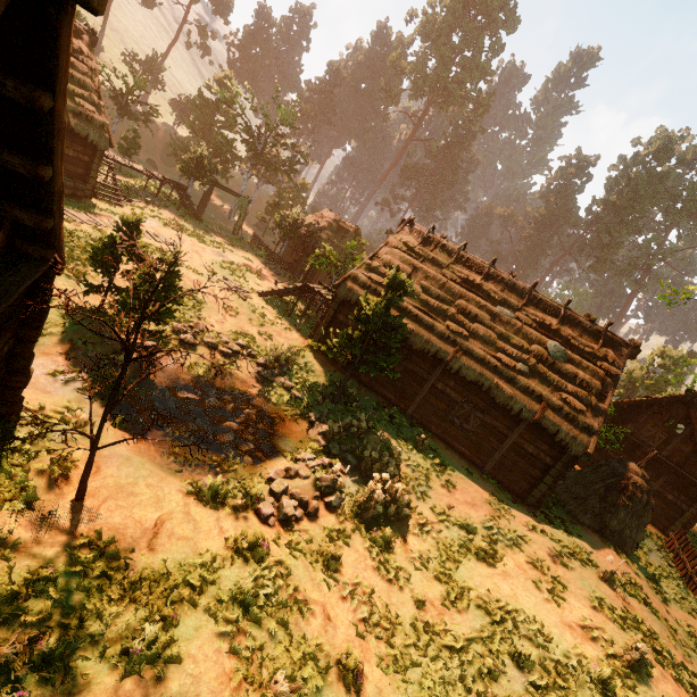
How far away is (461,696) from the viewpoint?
680cm

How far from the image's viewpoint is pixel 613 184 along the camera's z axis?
5862cm

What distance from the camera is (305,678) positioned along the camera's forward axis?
6174 mm

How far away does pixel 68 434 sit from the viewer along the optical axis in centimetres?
801

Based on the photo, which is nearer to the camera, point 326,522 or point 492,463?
point 326,522

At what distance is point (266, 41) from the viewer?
5874 cm

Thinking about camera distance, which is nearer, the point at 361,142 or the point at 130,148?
the point at 130,148

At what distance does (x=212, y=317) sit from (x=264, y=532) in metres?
10.5

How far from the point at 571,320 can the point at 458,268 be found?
18.8 ft

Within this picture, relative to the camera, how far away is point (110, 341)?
11375 mm

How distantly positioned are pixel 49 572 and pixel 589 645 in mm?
10965

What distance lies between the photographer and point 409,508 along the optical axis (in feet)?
39.4

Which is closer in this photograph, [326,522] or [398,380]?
[326,522]

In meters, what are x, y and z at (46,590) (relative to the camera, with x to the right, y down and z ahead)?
(-4.60, 3.68, 5.54)

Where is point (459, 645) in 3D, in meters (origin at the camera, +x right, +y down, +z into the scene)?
(2.37, 6.31, 7.83)

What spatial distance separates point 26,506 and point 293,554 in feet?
17.2

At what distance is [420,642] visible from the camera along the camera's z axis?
7.75m

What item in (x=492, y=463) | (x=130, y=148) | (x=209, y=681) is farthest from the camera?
(x=130, y=148)

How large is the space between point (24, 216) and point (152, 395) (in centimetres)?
746

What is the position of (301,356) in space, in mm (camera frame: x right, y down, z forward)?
(-2230, 375, 17347)

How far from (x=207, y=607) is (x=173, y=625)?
1.84 feet

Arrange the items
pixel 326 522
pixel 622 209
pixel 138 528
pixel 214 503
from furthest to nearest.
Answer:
pixel 622 209 → pixel 326 522 → pixel 214 503 → pixel 138 528

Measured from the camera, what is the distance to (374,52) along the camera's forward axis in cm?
6532
